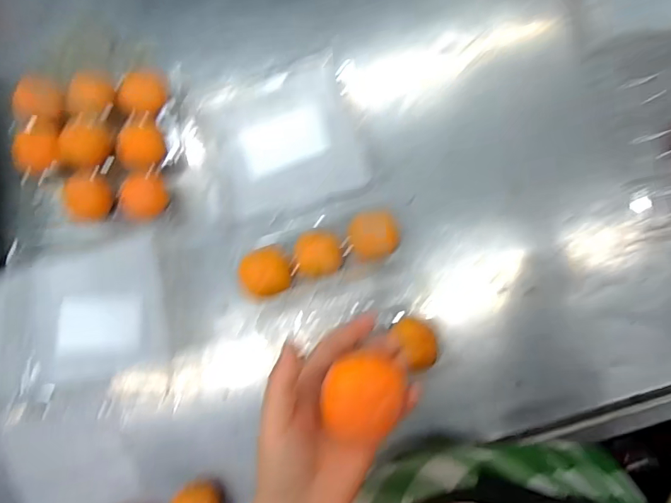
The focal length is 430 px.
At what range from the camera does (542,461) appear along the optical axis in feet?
1.284

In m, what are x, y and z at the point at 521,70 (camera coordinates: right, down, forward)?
(0.212, -0.206, 0.495)

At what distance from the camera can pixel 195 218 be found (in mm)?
514

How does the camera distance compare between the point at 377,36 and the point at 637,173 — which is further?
the point at 377,36

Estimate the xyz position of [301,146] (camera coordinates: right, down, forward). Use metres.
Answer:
(-0.041, -0.126, 0.521)

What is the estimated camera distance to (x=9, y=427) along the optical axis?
1.678ft

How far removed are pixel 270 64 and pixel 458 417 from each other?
0.472m

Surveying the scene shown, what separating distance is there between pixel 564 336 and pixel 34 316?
24.09 inches

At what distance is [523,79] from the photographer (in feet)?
1.619

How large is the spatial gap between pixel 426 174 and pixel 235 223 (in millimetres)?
232

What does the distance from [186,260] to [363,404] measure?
30.8cm

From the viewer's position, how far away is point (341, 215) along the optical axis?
0.507 m

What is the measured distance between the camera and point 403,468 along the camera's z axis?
0.384 metres

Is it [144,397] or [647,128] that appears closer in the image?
[647,128]

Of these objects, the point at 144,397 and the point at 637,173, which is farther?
the point at 144,397

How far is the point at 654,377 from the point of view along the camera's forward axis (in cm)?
46.5

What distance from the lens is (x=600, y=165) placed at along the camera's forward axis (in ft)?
1.591

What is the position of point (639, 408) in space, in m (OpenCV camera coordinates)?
(0.315, 0.163, 0.450)

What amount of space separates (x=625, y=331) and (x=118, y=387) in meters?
0.582

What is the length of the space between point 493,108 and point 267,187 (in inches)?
10.89

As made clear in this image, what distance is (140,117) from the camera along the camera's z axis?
1.678 ft
